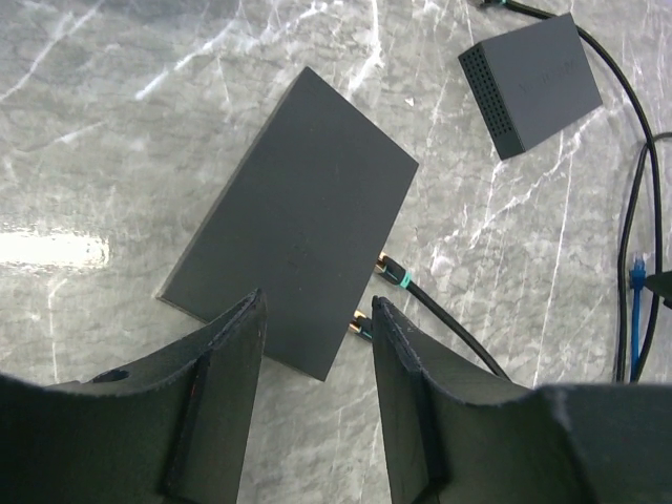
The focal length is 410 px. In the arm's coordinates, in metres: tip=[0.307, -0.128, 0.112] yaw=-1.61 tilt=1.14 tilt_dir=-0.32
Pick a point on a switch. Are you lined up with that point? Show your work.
Switch: pixel (299, 252)
Going straight down, the gripper lands at: (234, 312)
Offset right in the image ≈ 0.027 m
Offset up in the image ≈ 0.033 m
Image right, in the arm's axes = (cos(yaw), sin(yaw)) = (cos(-1.61), sin(-1.61)) = (-0.039, -0.999)
Image up, in the arm's axes = (-sin(yaw), cos(yaw)) = (0.999, -0.039)
Move = offset right * image right + offset up * image up = 0.027 * (-0.039, -0.999) + 0.033 * (0.999, -0.039) = (0.032, -0.028) m
Target = tip + move = (0.307, -0.128) + (0.032, -0.028) = (0.339, -0.156) m
Length of the move = sqrt(0.032^2 + (-0.028)^2) = 0.043 m
Lined up (within 0.02 m)? 0.043 >= 0.02, so no
